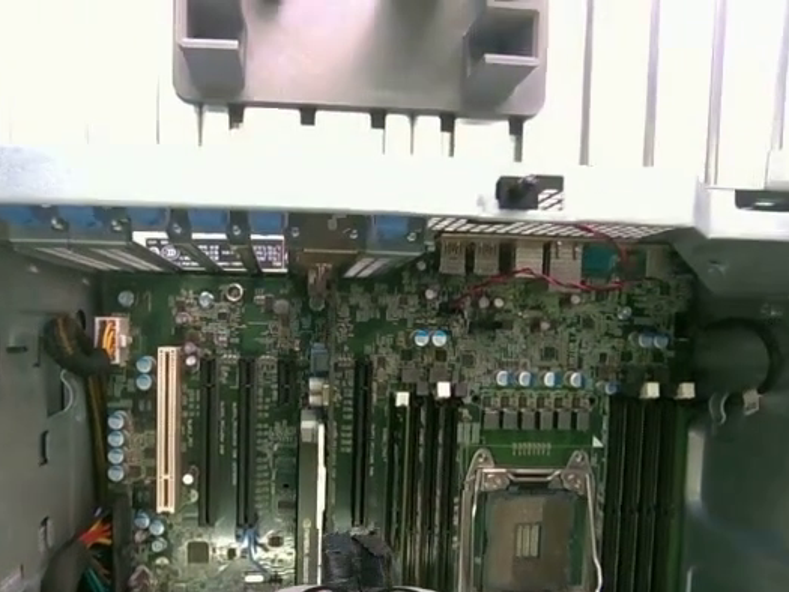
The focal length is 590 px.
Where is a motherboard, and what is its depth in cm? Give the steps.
Location: (414, 412)
Edge pixels: (108, 422), (622, 431)
Size in pixels = sqrt((622 - 108)^2 + (431 - 422)^2) = 514 px
Actual size: about 27.9 cm
Distance = focal length * actual size / size in pixels = 590 * 27.9 / 514 = 32.0 cm
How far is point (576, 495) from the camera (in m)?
0.33
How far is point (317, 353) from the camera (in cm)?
29.5
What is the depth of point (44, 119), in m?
0.32
